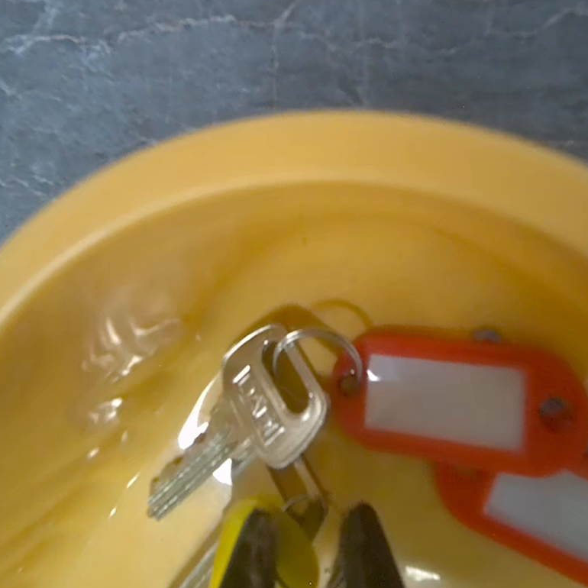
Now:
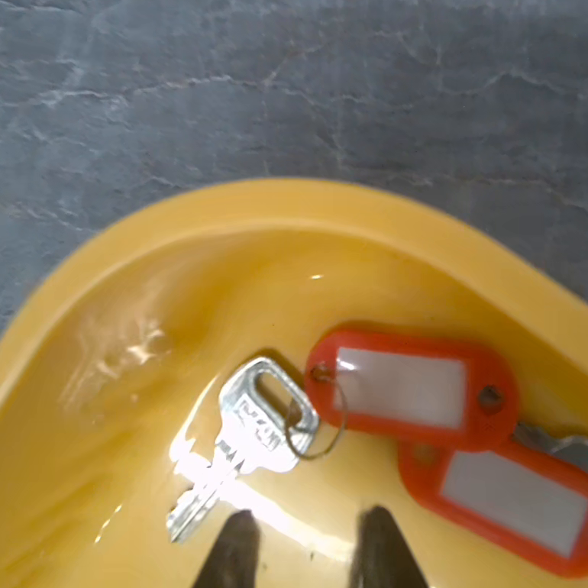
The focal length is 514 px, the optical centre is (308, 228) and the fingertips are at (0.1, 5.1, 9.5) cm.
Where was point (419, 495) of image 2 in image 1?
[460, 512]
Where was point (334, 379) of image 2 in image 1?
[364, 392]
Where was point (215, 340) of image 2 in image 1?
[220, 329]
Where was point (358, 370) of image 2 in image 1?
[390, 381]
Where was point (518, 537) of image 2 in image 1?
[578, 561]
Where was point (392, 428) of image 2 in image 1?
[429, 448]
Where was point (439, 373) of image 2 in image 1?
[487, 375]
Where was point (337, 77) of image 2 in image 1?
[362, 17]
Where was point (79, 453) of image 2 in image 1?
[58, 460]
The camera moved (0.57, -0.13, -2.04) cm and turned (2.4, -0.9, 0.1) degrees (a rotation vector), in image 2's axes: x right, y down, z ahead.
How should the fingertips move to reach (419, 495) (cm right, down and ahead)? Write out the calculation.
In image 1: (460, 512)
Lens distortion: small
Corrected for the turn = (460, 512) rotated by (-2.4, 0.9, -0.1) degrees = (473, 542)
Disparity in x = 473 - 419 = 54 px
Pixels from centre = 473 - 308 = 165 px
Depth = (focal length * move right - pixels from centre * move ahead) / disparity = (514 * 0.57 - 165 * (-2.04)) / 54 = (292.98 - (-336.6)) / 54 = 629.58 / 54 = 11.7 cm
Right of the camera ~ 2.5 cm
Down from the camera ~ 5.7 cm
Offset = (right, down, depth) - fingertips = (2.5, 5.7, 11.7) - (0.1, 5.1, 9.5) = (2.4, 0.6, 2.2) cm
Would closing now pinch that exact spot? no
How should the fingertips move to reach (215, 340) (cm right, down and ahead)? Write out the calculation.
In image 1: (220, 329)
Lens distortion: small, but non-square pixels can throw off triangulation
Estimated depth ~ 12.8 cm
Right of the camera ~ -2.3 cm
Down from the camera ~ 2.6 cm
Offset = (right, down, depth) - fingertips = (-2.3, 2.6, 12.8) - (0.1, 5.1, 9.5) = (-2.4, -2.5, 3.3) cm
Would closing now pinch that exact spot? no
